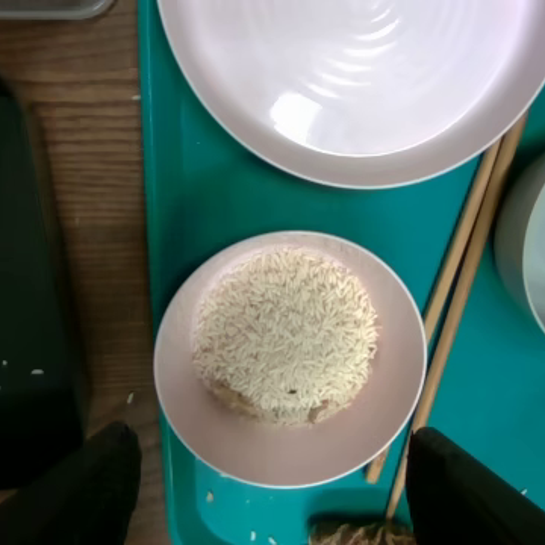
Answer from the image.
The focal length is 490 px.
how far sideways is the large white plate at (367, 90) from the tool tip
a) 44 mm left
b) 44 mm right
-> b) 44 mm right
